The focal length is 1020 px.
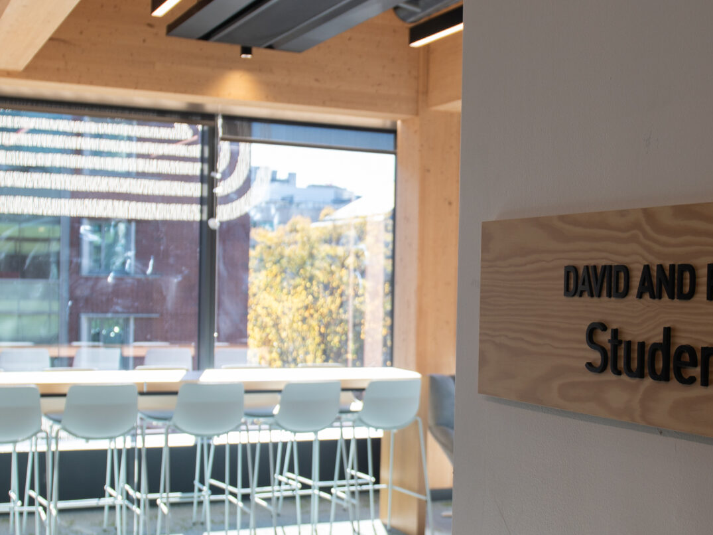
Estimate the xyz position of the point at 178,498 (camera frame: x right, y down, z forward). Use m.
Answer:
(-1.23, 1.62, 7.18)

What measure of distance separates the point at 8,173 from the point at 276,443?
8.51 feet

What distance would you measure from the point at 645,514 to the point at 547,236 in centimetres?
53

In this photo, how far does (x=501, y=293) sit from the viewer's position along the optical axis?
199cm

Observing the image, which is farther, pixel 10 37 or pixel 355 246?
pixel 355 246

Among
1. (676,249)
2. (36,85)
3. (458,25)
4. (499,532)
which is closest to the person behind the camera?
(676,249)

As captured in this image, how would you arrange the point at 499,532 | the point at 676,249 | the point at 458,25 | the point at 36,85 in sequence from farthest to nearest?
the point at 36,85 > the point at 458,25 > the point at 499,532 > the point at 676,249

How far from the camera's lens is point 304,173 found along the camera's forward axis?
25.2 feet

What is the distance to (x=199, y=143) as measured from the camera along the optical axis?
7.48 metres

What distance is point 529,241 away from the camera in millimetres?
1903

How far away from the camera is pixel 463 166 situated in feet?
7.30

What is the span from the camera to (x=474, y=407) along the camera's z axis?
2.11 m

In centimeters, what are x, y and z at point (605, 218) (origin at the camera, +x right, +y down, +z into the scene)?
(42, -8, 170)

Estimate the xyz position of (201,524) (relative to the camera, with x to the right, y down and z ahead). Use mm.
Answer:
(-976, 1639, 6536)

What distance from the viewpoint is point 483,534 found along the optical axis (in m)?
2.08

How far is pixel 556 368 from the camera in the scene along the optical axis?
5.97 feet

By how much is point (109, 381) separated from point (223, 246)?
194 cm

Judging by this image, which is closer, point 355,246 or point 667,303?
point 667,303

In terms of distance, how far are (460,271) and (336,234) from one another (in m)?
5.47

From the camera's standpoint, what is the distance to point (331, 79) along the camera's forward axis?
286 inches

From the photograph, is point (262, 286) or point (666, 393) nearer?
point (666, 393)

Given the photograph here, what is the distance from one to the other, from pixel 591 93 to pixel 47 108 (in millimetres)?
5965

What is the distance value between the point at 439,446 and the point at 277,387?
123 centimetres
